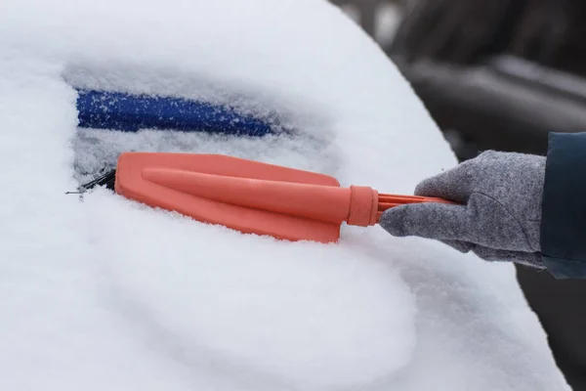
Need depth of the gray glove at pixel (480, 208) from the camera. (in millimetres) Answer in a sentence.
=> From the lens, the gray glove at pixel (480, 208) is about 882 mm away.
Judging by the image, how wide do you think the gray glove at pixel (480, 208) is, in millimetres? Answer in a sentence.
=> The gray glove at pixel (480, 208) has a width of 102 mm.
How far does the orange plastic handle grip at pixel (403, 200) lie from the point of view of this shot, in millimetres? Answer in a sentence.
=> The range from the camera to the orange plastic handle grip at pixel (403, 200) is 930 mm.
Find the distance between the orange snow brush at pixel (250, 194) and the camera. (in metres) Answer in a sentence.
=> The depth of the orange snow brush at pixel (250, 194) is 0.93 m.
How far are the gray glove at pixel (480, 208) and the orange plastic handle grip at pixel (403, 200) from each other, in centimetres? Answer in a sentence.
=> The distance from the gray glove at pixel (480, 208) to the orange plastic handle grip at pixel (403, 200) is 8 cm.
